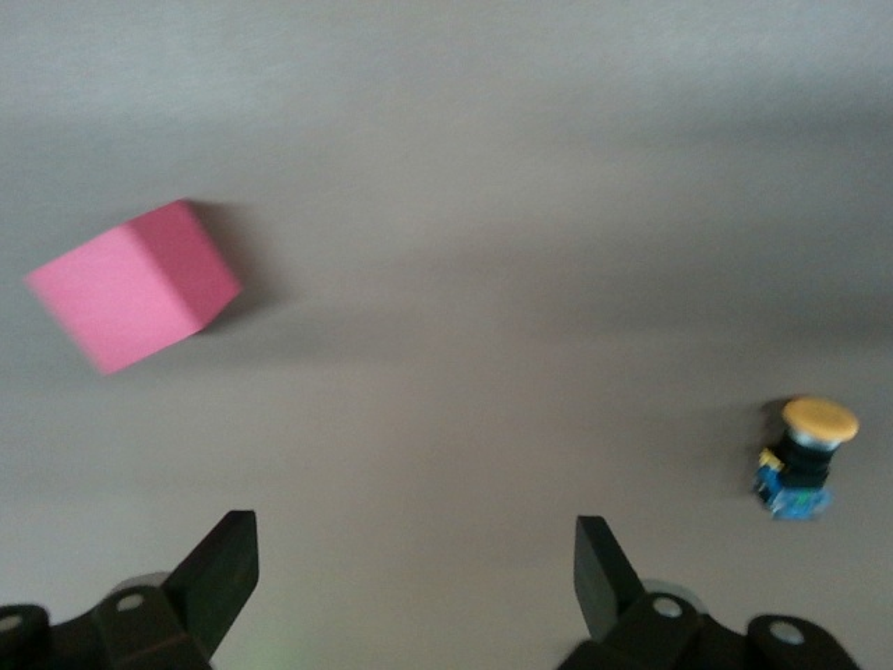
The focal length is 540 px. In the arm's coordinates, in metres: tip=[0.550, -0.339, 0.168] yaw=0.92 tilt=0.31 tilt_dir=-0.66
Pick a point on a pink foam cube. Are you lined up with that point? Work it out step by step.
Pink foam cube: at (147, 282)
Going straight down, the gripper lands at: (433, 330)
Offset right in the image ≈ -0.132 m
Offset up in the image ≈ 0.051 m
Image right, in the arm's axes = (cos(yaw), sin(yaw)) = (cos(0.92), sin(0.92)) = (0.606, 0.796)
Image up, in the arm's axes = (-sin(yaw), cos(yaw)) = (-0.796, 0.606)
Move = offset right × image right + offset up × image up = -0.132 × (0.606, 0.796) + 0.051 × (-0.796, 0.606) = (-0.121, -0.074) m
Goal = tip + move = (0.550, -0.339) + (-0.121, -0.074) = (0.429, -0.413) m
Distance to move = √((-0.121)² + (-0.074)²) = 0.142 m
Lined up (within 0.02 m)? 0.142 ≥ 0.02, so no
